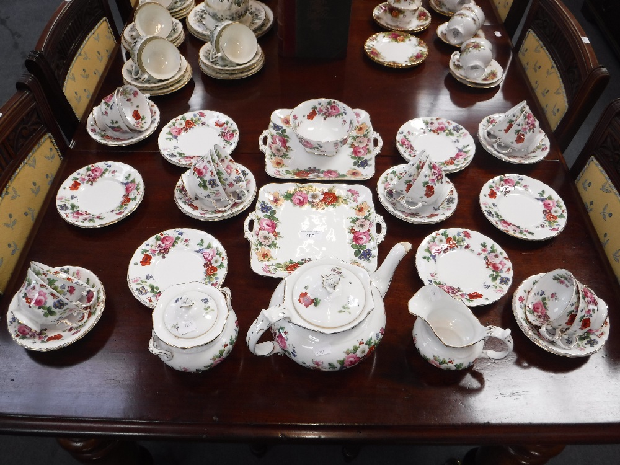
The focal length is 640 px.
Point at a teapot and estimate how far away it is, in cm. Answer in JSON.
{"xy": [327, 313], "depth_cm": 83.6}
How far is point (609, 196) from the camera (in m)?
1.075
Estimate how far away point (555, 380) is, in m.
0.897
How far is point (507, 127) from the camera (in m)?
1.164
